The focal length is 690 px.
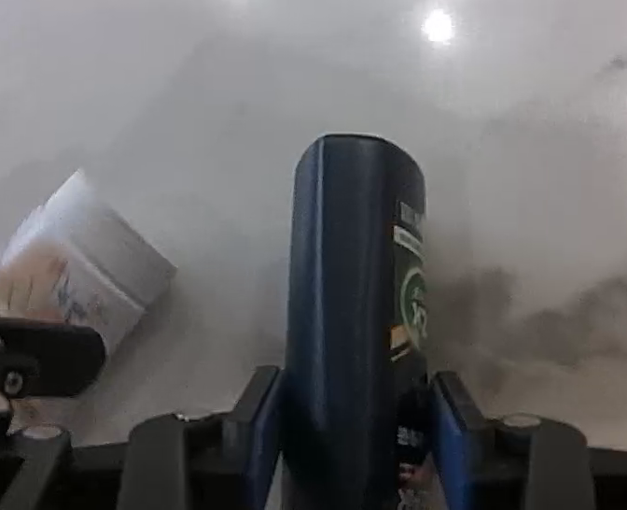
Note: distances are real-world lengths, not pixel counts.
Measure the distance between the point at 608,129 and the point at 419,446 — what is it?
12.3cm

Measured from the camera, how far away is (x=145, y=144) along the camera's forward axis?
0.222 m

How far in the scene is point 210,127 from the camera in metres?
0.220

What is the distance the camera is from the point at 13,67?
247 millimetres

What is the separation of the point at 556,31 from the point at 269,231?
0.115 meters

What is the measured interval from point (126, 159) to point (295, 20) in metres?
0.075

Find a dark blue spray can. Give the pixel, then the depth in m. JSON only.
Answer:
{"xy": [355, 266], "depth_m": 0.136}

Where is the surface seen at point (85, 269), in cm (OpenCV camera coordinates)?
(-5.9, 0.4, 17.5)

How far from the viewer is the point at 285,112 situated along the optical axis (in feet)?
0.715

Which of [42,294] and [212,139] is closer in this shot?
[42,294]

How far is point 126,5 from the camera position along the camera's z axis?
0.819 feet

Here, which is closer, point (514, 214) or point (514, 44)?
point (514, 214)

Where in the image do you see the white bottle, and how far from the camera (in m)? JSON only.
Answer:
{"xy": [90, 266], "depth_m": 0.176}

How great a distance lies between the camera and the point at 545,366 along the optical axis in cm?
17.5

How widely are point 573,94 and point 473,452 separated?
0.466 ft

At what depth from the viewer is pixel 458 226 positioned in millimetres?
194

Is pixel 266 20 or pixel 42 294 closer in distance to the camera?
pixel 42 294

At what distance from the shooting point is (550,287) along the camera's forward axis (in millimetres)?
183

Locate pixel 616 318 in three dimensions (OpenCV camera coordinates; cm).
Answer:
(8.1, 1.8, 17.6)
